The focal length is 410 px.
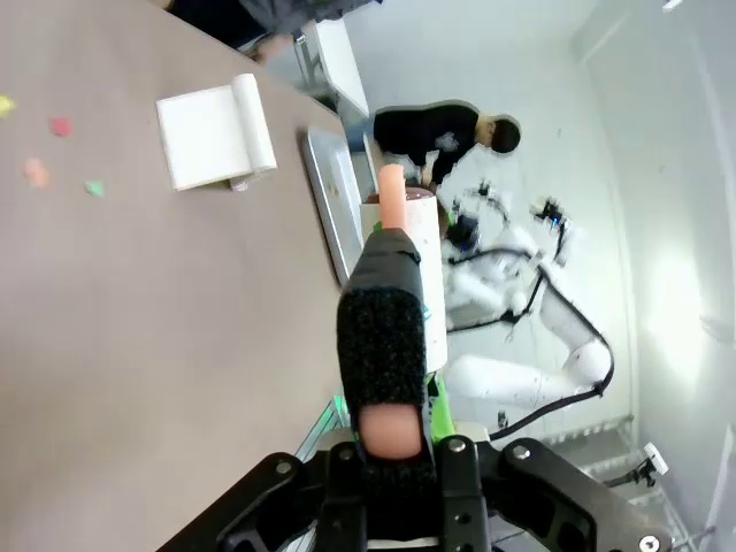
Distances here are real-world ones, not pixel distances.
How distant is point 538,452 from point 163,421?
31.8 centimetres

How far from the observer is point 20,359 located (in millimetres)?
192

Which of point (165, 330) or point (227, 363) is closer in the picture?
point (165, 330)

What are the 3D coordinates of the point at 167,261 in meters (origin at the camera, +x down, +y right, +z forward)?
(-0.034, -0.200, 0.363)

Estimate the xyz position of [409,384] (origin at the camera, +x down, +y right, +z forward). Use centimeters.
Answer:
(1.9, 0.7, 8.9)

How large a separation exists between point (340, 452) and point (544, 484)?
0.174 feet

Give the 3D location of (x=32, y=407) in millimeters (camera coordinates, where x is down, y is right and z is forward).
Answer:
(70, -219, 193)

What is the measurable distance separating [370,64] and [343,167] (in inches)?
136.98

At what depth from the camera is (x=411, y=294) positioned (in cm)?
8.4

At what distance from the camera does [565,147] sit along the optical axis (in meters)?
3.697

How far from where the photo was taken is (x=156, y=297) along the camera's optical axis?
0.341 metres

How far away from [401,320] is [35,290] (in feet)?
0.876

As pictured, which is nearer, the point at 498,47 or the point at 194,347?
the point at 194,347

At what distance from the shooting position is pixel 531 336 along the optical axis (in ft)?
12.897

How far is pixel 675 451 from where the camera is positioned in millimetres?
2824

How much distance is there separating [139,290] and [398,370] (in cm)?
31.3

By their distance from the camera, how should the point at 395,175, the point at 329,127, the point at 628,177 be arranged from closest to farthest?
1. the point at 395,175
2. the point at 329,127
3. the point at 628,177

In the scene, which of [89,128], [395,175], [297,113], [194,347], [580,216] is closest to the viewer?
[395,175]

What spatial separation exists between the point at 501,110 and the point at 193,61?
4041mm

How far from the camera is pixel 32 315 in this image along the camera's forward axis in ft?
0.682

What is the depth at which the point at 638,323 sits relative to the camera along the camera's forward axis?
11.567 ft

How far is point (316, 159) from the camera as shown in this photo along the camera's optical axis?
0.874m

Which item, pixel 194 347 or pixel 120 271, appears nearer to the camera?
pixel 120 271
